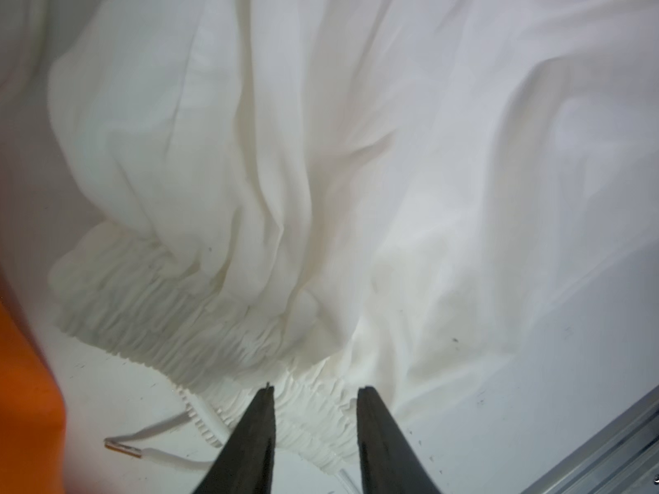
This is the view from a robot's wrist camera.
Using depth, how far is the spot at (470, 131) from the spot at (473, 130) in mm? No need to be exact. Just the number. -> 2
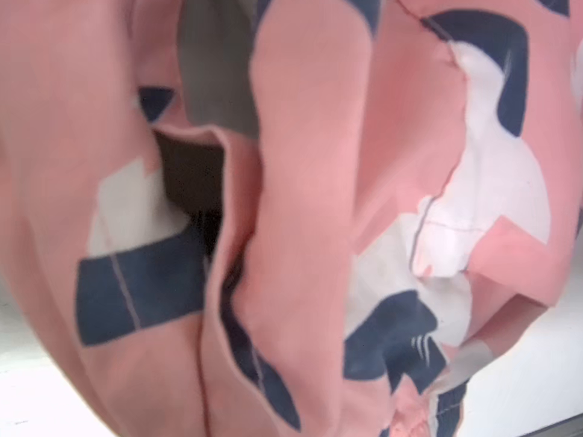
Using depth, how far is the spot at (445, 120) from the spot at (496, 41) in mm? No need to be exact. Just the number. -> 28
